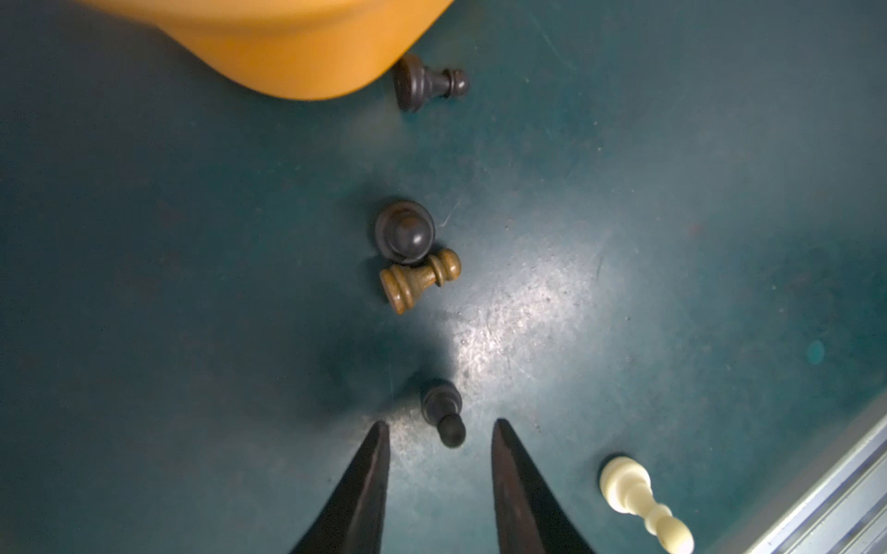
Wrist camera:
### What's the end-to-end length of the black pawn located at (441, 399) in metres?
I'd say 0.022 m.

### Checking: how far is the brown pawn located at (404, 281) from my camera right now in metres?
The brown pawn located at (404, 281) sits about 0.100 m away.

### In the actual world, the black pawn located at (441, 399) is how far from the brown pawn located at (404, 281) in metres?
Just about 0.044 m.

